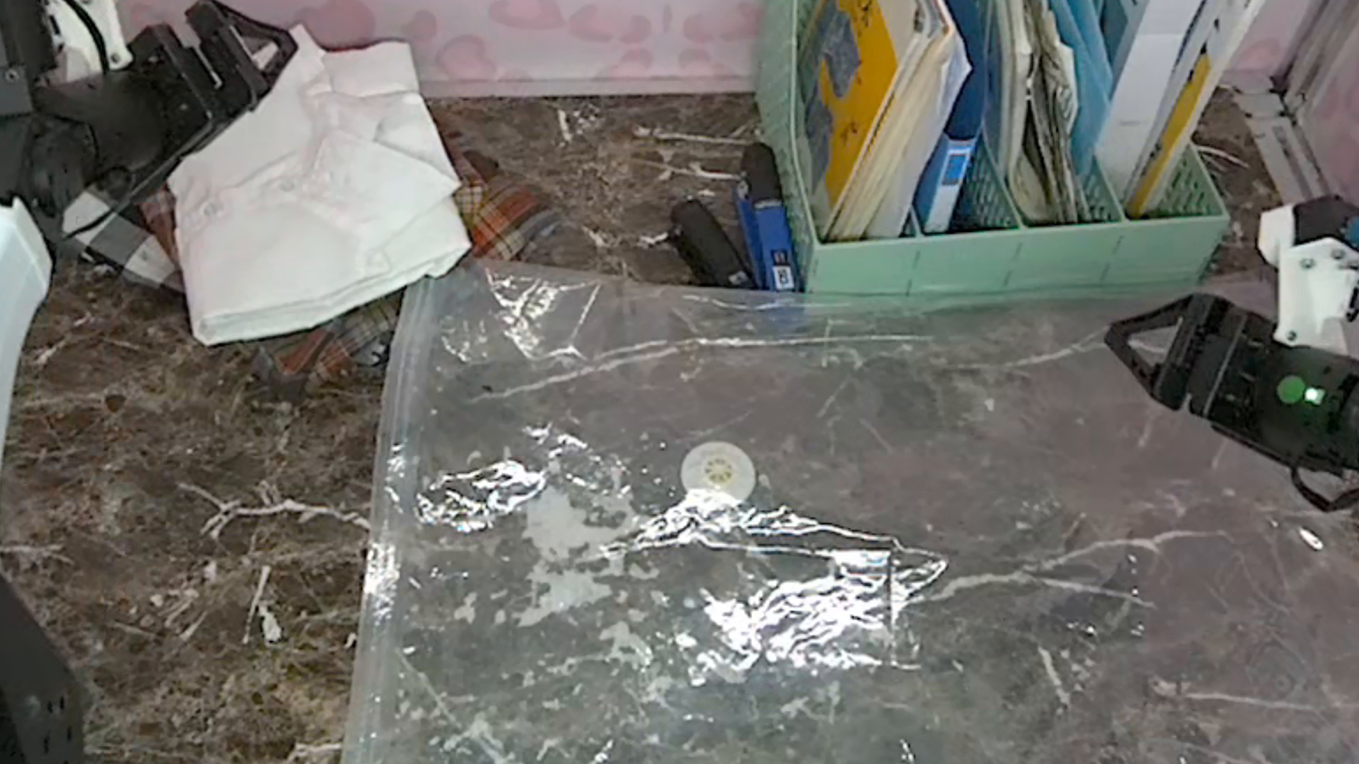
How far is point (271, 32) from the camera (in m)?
0.797
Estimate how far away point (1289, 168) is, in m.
1.203
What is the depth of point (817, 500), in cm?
96.6
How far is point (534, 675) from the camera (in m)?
0.887
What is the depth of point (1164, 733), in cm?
85.8
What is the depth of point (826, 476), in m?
0.982
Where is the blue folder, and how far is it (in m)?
(970, 0), 1.057 m
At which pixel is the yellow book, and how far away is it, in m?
(884, 58), 0.966 m
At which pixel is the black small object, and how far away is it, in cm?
(699, 242), 109.5 cm
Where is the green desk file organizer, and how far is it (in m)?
(972, 48), 0.903 m
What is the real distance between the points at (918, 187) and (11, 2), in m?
0.634
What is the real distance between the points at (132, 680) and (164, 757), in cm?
5.9
